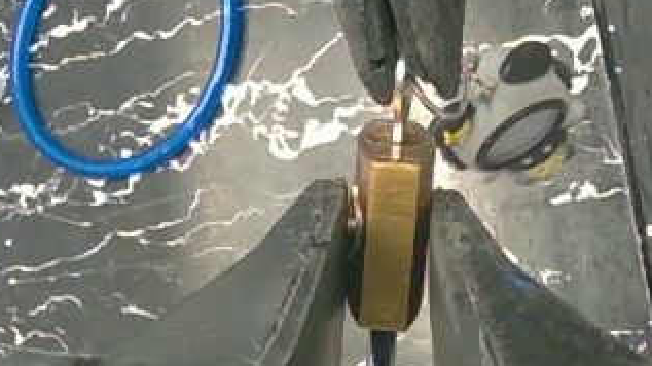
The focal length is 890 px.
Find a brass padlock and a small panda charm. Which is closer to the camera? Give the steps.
Brass padlock: pixel (397, 147), depth ≈ 13.2 cm
Small panda charm: pixel (506, 126), depth ≈ 52.9 cm
Comparison: 13.2 < 52.9
Closer to the camera: brass padlock
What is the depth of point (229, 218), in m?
0.569
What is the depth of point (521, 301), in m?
0.095
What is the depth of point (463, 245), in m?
0.113
